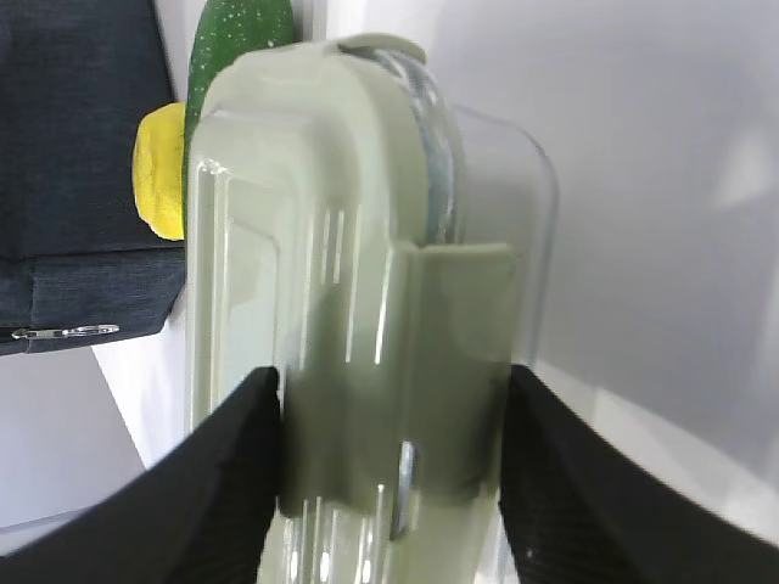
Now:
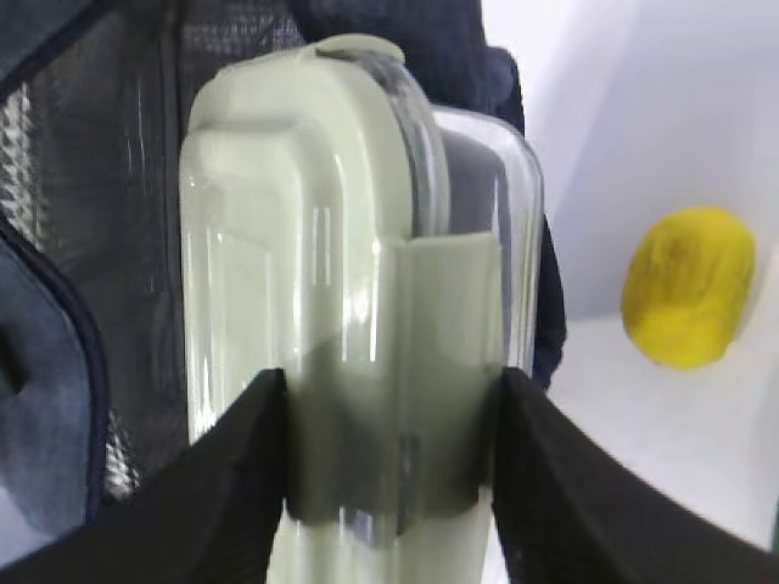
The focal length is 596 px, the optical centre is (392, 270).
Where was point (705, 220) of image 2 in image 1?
[155, 118]
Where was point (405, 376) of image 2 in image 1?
moved
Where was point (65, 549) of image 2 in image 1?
on the gripper
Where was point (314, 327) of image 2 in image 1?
moved
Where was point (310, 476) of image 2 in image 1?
moved
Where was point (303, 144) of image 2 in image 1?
moved
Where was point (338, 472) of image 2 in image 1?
moved
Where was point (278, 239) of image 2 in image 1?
moved
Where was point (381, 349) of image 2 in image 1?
moved
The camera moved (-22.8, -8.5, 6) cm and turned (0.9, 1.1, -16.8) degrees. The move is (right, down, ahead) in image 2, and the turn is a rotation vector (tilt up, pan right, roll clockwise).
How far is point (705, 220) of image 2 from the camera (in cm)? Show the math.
Match in image 1: (155, 118)
Lens distortion: small
Corrected for the turn = (155, 118) rotated by (-0.9, -1.1, 16.8) degrees = (196, 63)
Disparity in x = 196 − 705 = -509 px
Pixels from centre = 196 − 392 = -196 px
Depth = (focal length × move right − pixels from centre × move ahead) ÷ disparity = (596 × (-22.8) − (-196) × 6) ÷ (-509) = (-13588.8 − (-1176)) ÷ (-509) = -12412.8 ÷ (-509) = 24.4 cm
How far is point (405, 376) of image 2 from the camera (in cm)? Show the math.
Match in image 1: it moved, so can't triangulate
Depth by eye ≈ 9.2 cm
